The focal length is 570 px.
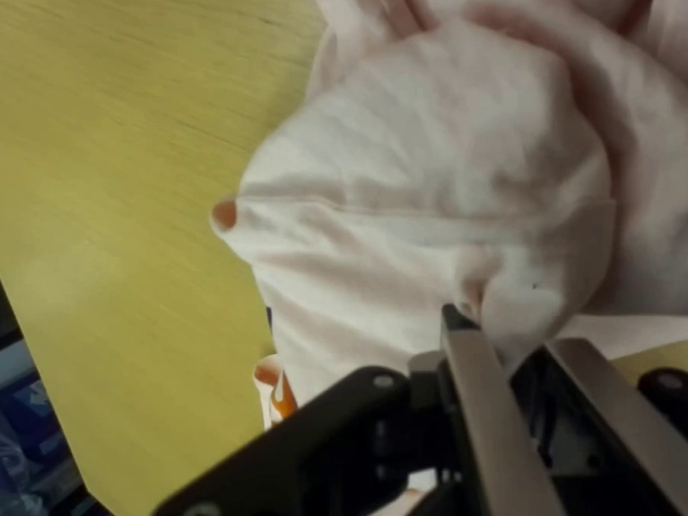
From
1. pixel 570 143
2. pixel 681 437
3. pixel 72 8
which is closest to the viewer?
pixel 681 437

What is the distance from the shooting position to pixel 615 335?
6.55 inches

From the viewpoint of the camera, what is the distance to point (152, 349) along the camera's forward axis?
43.5 centimetres

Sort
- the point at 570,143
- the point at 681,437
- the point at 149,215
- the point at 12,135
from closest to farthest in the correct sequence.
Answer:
1. the point at 681,437
2. the point at 570,143
3. the point at 149,215
4. the point at 12,135

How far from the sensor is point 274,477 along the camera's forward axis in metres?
0.090

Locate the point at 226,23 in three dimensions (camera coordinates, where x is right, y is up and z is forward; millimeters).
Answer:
(-45, 90, 223)

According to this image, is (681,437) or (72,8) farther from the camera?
(72,8)

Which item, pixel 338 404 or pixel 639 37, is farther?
pixel 639 37

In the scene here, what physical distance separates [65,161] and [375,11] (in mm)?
277

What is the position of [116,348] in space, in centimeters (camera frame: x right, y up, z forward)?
(-18.6, -7.5, 48.2)

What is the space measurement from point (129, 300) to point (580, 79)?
14.29 inches

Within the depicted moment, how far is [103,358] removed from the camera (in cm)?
51.4

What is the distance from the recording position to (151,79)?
271mm

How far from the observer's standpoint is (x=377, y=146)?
0.511 ft

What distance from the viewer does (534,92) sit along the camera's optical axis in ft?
0.429

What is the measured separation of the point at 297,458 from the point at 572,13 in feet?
0.388

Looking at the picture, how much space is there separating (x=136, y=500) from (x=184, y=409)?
0.293 m

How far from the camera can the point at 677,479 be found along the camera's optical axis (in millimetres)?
80

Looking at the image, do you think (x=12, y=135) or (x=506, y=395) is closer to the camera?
(x=506, y=395)

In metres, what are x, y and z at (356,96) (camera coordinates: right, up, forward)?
(0.004, 0.045, 0.158)

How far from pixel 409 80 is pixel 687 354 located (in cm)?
11.8

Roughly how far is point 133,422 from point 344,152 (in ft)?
1.522

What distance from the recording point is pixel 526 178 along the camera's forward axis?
0.133m
